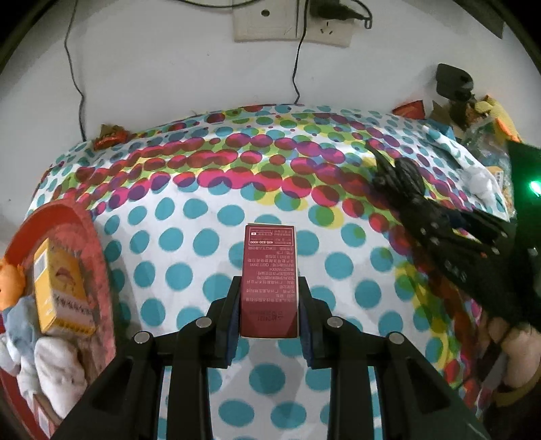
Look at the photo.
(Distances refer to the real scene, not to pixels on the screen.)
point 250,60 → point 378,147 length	8.8 inches.
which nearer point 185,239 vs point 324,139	Point 185,239.
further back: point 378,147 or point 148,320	Point 378,147.
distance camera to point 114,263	6.2 inches.
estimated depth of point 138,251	6.5 inches.
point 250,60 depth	8.8 inches.
